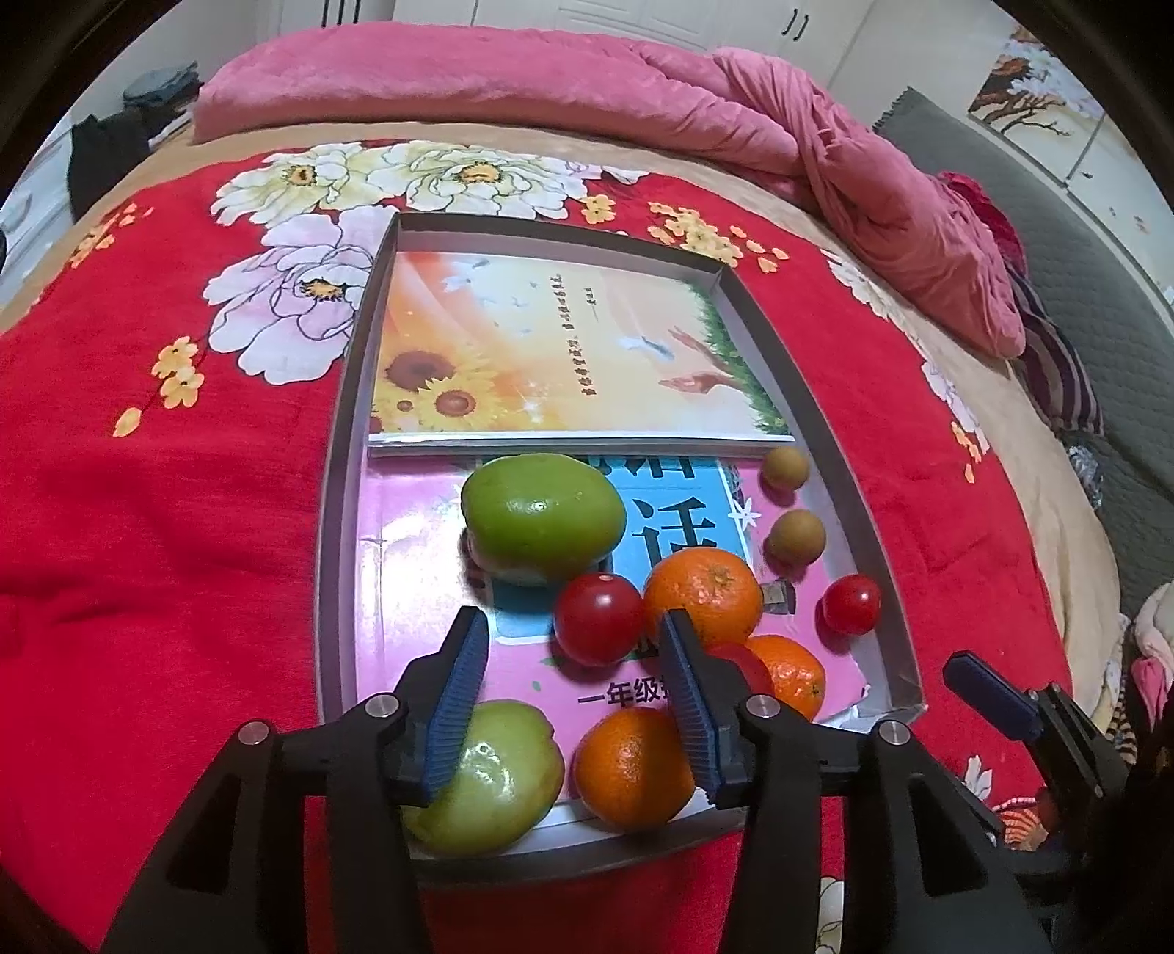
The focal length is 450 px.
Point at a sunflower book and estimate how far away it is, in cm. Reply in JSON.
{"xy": [507, 352], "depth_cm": 20.1}
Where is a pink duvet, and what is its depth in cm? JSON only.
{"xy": [735, 130], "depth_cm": 47.4}
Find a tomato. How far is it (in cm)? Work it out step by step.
Pixel: (596, 607)
Edge pixels: (554, 620), (644, 620)
Apparent size = 644 - 554 = 90 px
Actual size ≈ 2.9 cm
Depth = focal length · actual size / apparent size = 450 · 2.9 / 90 = 14.5 cm
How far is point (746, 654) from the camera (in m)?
0.12
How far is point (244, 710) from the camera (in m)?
0.11
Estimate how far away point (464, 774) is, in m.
0.09
